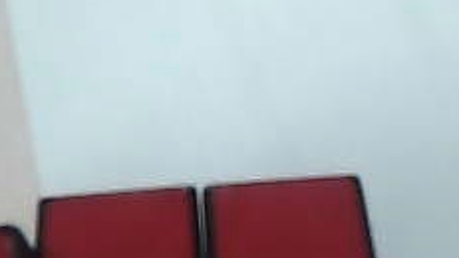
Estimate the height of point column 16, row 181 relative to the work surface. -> 0.0 in
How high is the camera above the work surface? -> 6.2 in
